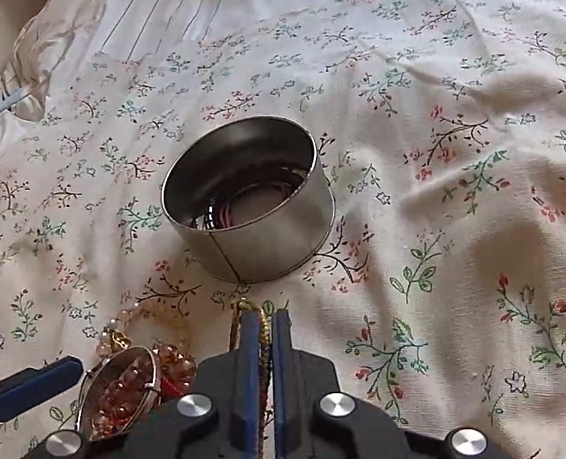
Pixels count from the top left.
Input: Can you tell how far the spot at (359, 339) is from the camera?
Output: About 19.7 centimetres from the camera.
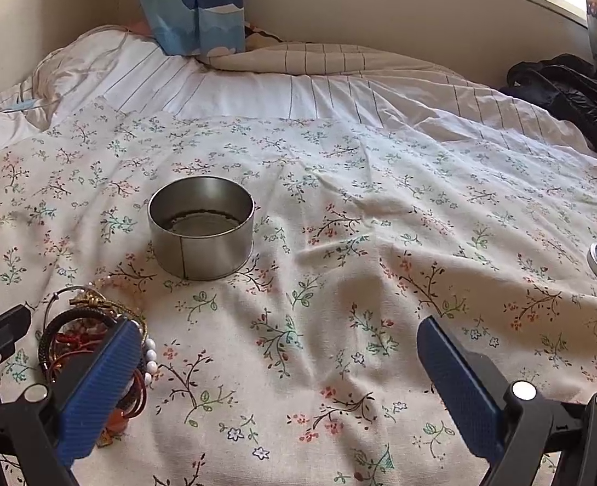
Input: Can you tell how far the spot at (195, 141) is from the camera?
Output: About 48.9 centimetres from the camera.
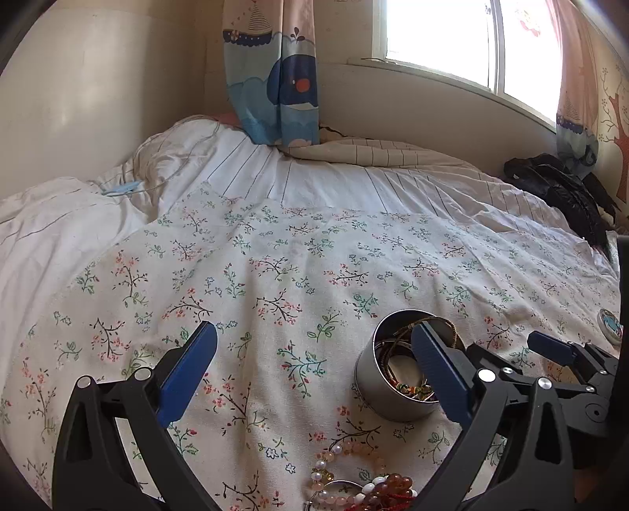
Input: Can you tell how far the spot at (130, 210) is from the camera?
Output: About 35.5 centimetres from the camera.
